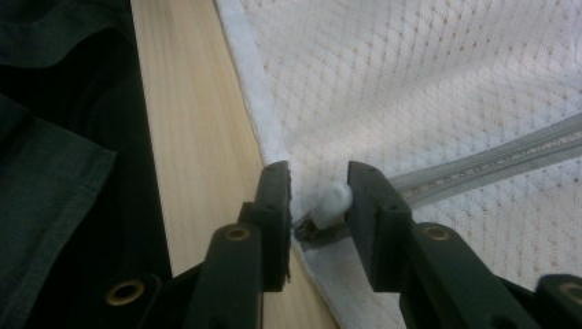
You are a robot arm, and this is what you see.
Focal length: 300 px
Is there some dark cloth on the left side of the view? Yes, dark cloth is visible on the left.
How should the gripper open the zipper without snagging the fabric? Grip the pull tab and draw it gently along the track.
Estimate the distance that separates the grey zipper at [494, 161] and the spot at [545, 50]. 64 mm.
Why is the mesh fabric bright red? It isn't red; it's white.
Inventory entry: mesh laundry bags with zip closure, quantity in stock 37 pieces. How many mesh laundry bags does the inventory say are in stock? 37 pieces
